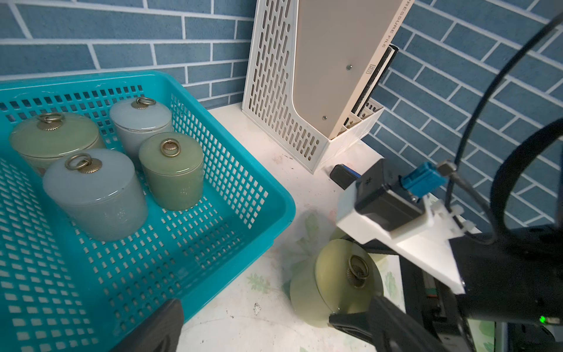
How far off is the spot at pixel (47, 276) from the spot at pixel (161, 204)? Use cm. A rough figure will do. Answer: 13 cm.
Which is closer to the camera if you compare the spot at pixel (325, 257) and the spot at pixel (272, 76)? Answer: The spot at pixel (325, 257).
Estimate the camera's range to the spot at pixel (416, 255). Use cm. A rough figure will do. Answer: 12 cm.
Depth reading at the spot at pixel (161, 204)? Use cm. A rough figure will do. Answer: 30 cm.
Work out how much farther the spot at pixel (409, 139) lies from the camera than the spot at pixel (47, 276) does. Use cm. A rough figure will do. Answer: 39 cm.
